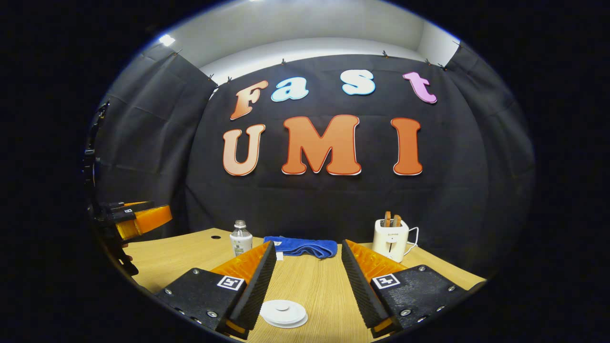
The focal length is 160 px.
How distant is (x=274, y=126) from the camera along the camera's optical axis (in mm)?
741

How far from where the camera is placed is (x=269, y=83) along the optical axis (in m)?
0.858

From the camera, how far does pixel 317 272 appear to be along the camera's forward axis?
386mm

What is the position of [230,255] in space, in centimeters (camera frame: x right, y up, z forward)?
(-29.2, -35.0, 45.8)

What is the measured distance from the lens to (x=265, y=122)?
76.6cm

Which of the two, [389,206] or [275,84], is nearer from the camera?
[389,206]

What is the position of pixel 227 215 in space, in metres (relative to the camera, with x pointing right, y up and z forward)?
(-0.430, -0.249, 0.730)

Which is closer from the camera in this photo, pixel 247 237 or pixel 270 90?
pixel 247 237

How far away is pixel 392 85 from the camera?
0.610m

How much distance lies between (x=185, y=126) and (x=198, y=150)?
27.9 centimetres

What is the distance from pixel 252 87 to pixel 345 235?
1.206 meters

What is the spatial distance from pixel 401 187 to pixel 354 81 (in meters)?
0.695

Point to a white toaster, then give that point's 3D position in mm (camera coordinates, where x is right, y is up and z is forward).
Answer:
(391, 239), at (247, -211, 358)

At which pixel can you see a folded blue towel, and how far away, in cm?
[301,247], 53.2 cm

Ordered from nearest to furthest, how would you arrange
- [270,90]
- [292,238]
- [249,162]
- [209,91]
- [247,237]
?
[247,237] → [292,238] → [249,162] → [270,90] → [209,91]

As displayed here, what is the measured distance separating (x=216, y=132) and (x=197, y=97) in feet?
1.949

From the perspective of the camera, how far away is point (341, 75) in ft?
2.366

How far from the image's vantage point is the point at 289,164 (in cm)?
67.9

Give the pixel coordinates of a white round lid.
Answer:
[283,313]

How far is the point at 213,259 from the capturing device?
0.399 m
